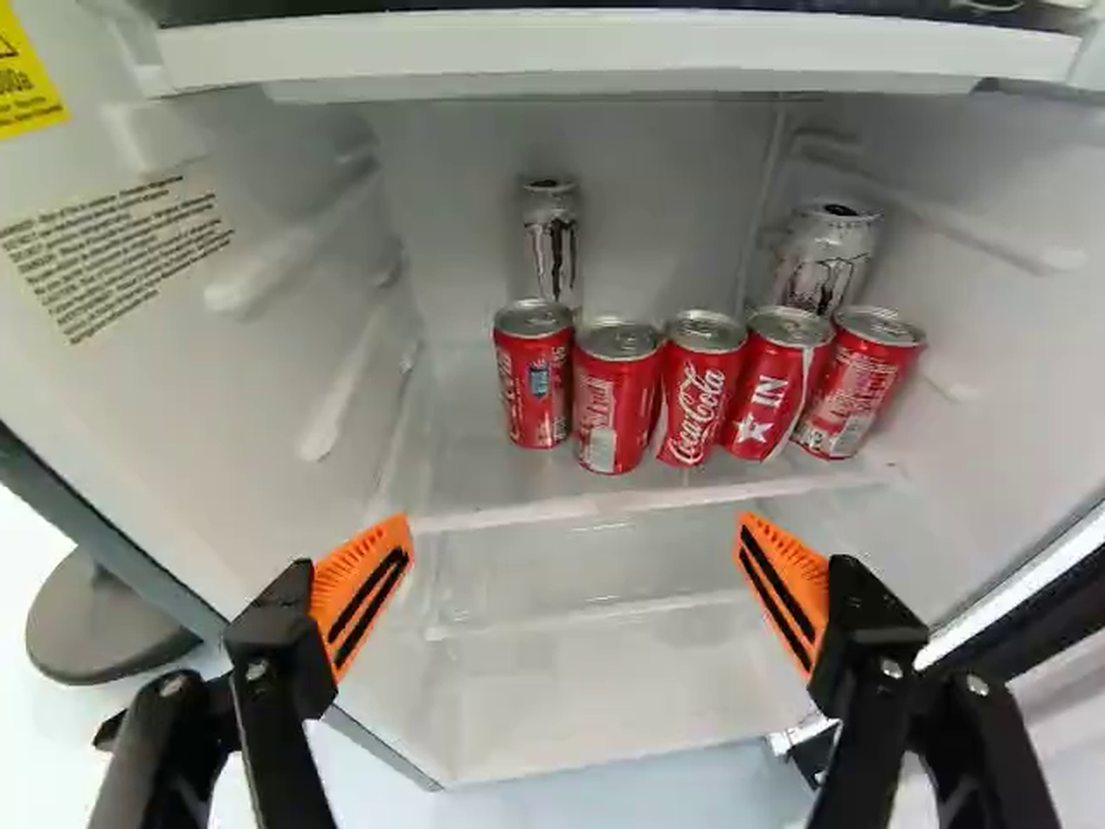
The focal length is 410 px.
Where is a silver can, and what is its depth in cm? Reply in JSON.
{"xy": [822, 259], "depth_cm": 28.6}
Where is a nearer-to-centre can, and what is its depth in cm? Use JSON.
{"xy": [615, 358], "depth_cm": 24.6}
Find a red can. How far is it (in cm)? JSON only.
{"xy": [876, 349], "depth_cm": 25.5}
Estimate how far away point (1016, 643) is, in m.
0.248
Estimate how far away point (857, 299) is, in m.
0.322
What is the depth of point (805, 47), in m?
0.142
